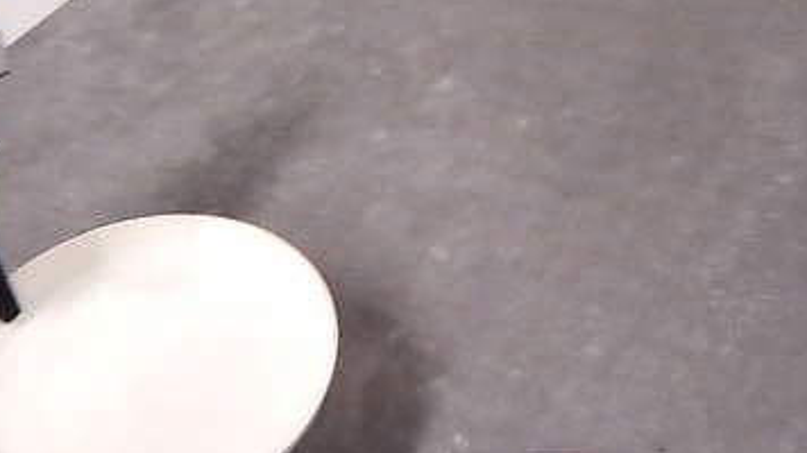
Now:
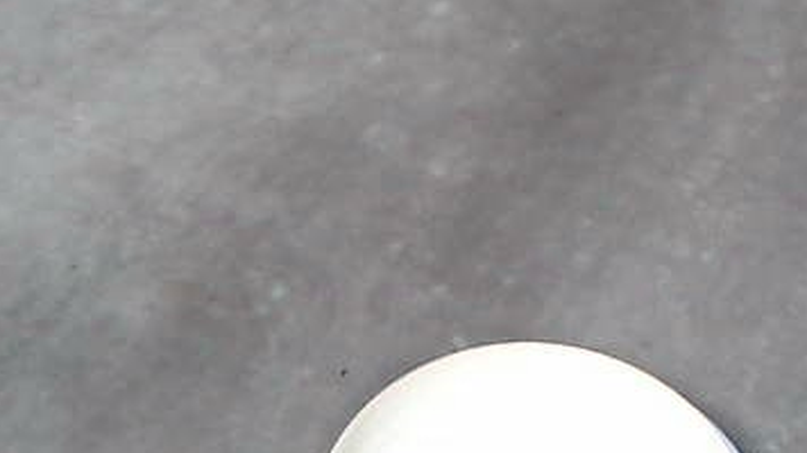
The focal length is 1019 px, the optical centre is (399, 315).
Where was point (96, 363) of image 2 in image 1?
out of view
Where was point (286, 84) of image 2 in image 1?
[286, 162]
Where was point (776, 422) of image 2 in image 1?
out of view
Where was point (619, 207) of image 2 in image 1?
[632, 295]
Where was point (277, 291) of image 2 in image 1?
hidden
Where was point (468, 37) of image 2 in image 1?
[474, 113]
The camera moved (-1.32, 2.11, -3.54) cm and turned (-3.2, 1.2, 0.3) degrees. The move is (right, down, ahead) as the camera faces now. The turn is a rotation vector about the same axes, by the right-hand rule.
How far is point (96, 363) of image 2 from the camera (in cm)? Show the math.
In image 1: out of view, so can't triangulate
Depth ≈ 60.9 cm
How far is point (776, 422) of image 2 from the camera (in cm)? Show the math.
In image 1: out of view, so can't triangulate
Depth ≈ 50.7 cm
